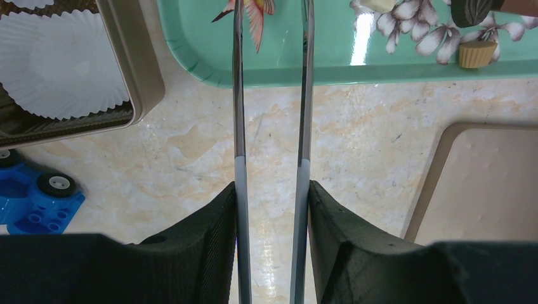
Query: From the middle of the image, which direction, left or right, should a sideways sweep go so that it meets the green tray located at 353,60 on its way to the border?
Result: right
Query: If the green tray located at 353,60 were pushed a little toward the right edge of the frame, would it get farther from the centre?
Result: yes
